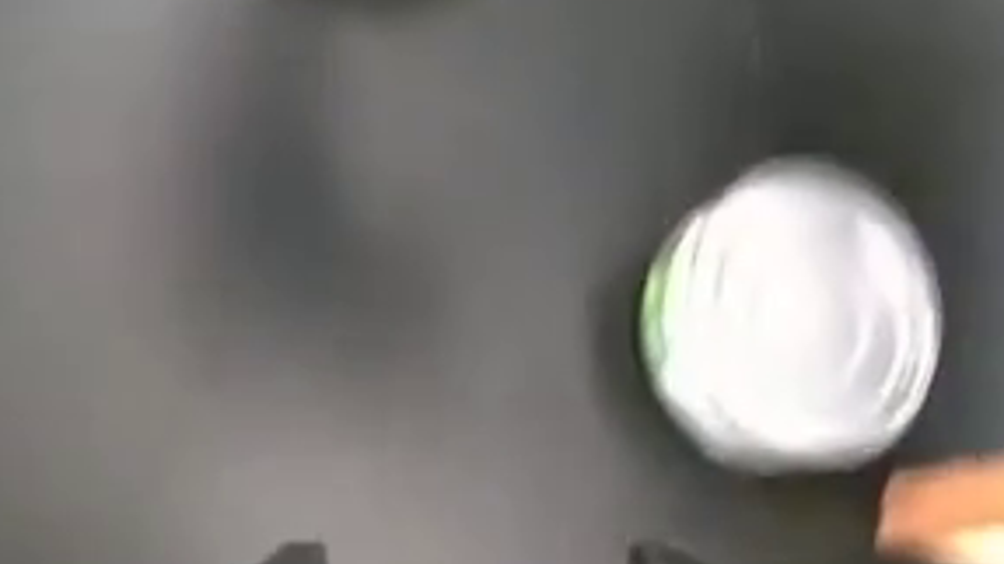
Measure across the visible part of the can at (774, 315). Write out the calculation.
Actual size ≈ 9.0 cm
Edges: (641, 315), (939, 315)
Size in the image = 939 − 641 = 298 px
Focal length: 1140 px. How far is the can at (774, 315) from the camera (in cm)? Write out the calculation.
Distance from the camera = focal length × actual size ÷ size in the image = 1140 × 9.0 ÷ 298 = 34.4 cm
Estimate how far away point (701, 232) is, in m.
0.328
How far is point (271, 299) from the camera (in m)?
0.318
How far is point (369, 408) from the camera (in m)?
0.321
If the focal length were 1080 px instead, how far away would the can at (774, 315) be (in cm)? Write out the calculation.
Distance from the camera = focal length × actual size ÷ size in the image = 1080 × 9.0 ÷ 298 = 32.6 cm
